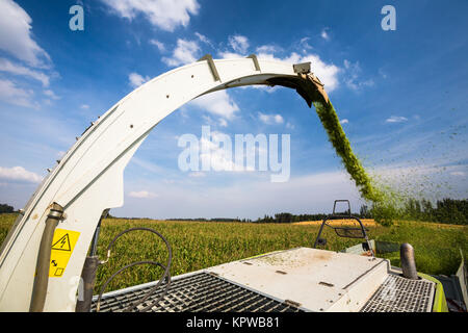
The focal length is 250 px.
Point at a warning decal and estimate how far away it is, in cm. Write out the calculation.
Pixel: (61, 251)
Opposite edges: (53, 277), (68, 230)
Apparent span = sqrt((68 - 53)^2 + (277 - 230)^2) = 49 px
True span: about 18.0 cm
Distance = focal length * true span / apparent span = 250 * 18.0 / 49 = 91.8 cm
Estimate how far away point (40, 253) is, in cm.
85.9
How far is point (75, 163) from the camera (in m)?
0.988
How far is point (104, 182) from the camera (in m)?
1.014
